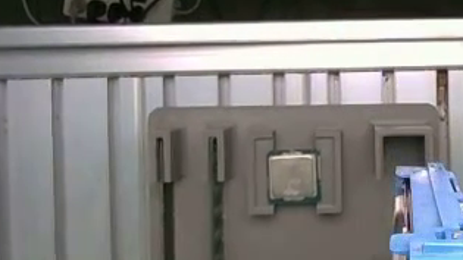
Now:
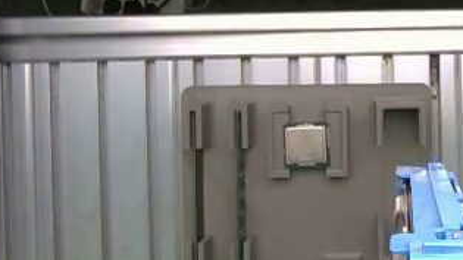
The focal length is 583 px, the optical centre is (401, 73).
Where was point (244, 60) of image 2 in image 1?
[222, 77]
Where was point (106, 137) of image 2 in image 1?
[62, 166]
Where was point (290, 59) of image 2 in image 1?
[275, 76]
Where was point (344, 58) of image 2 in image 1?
[338, 74]
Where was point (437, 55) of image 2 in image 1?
[445, 70]
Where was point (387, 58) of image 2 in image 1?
[387, 74]
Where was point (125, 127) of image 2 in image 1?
[84, 154]
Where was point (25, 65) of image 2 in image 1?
out of view
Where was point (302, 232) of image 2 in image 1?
out of view
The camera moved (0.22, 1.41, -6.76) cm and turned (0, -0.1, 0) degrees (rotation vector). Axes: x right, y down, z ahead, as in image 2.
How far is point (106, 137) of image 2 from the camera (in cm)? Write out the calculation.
Same point in image 1: (62, 166)
Lens distortion: too large to triangulate
Estimated depth ≈ 48.8 cm
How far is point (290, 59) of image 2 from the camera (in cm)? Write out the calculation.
Same point in image 1: (275, 76)
Lens distortion: small
Without the rotation = (275, 76) rotated by (0, 0.1, 0) degrees = (276, 76)
Shift in y = 76 - 59 = 17 px
Pixels from centre = 76 - 73 = 3 px
Depth = (focal length * move down - pixels from centre * move ahead) / shift = (583 * 1.41 - 3 * (-6.76)) / 17 = (822.03 - (-20.28)) / 17 = 842.31 / 17 = 49.5 cm
